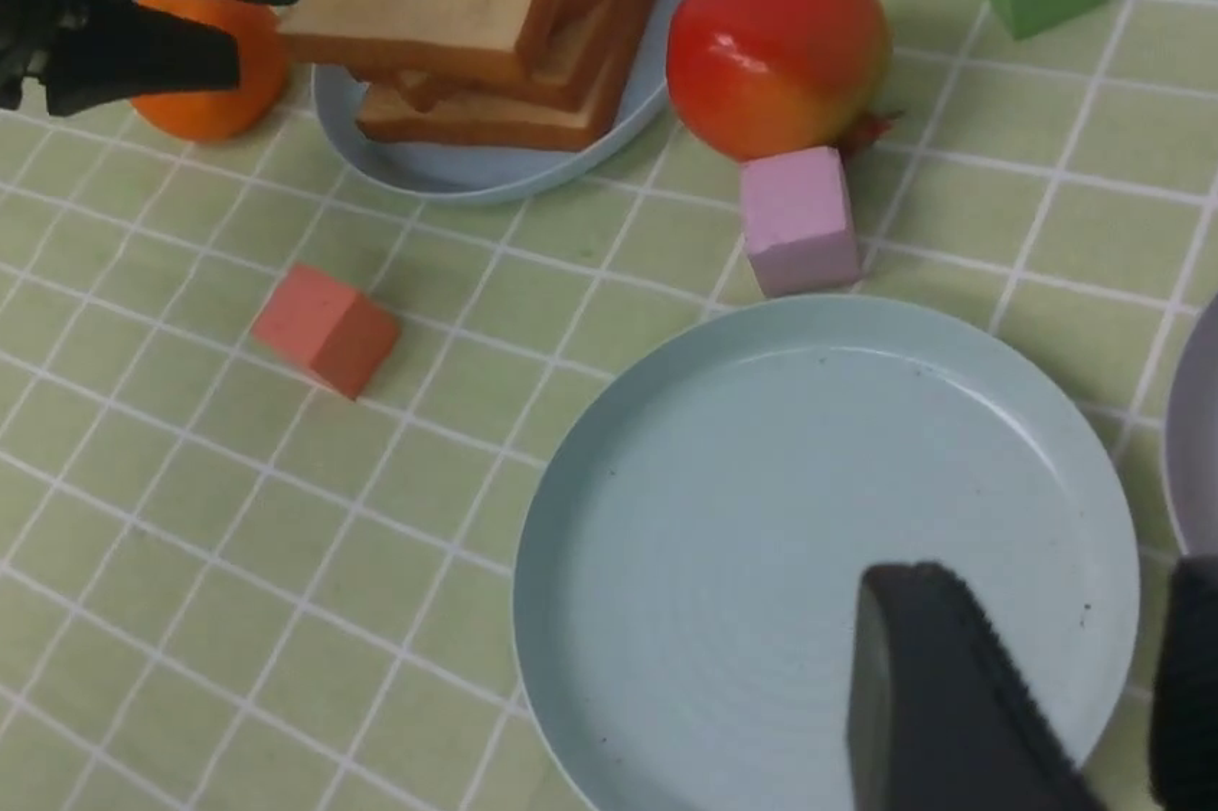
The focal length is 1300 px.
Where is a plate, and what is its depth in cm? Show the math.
Location: (830, 440)
Endpoints: (521, 673), (1111, 463)
Apparent size = √((1111 − 521)² + (673 − 463)²) = 626 px
Real size ≈ 18.7 cm
Depth = focal length × real size ÷ apparent size = 1300 × 18.7 ÷ 626 = 38.8 cm
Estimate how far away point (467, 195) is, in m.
0.520
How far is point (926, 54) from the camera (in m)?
0.489
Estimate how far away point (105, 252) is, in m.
0.615
